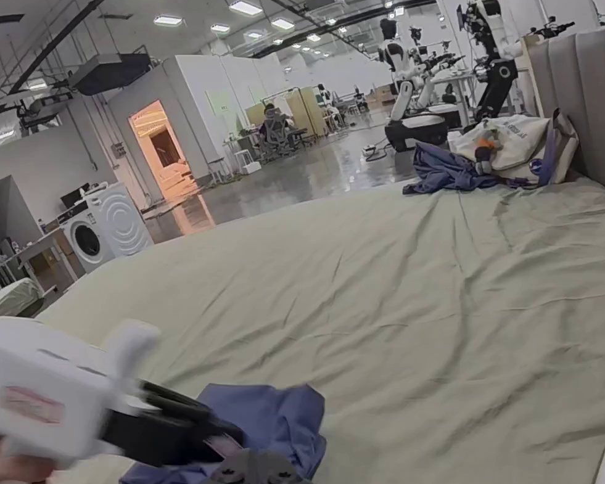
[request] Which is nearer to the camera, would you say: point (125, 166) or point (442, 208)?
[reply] point (442, 208)
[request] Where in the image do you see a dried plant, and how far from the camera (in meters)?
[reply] not in this picture
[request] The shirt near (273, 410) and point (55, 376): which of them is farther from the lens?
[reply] the shirt near (273, 410)
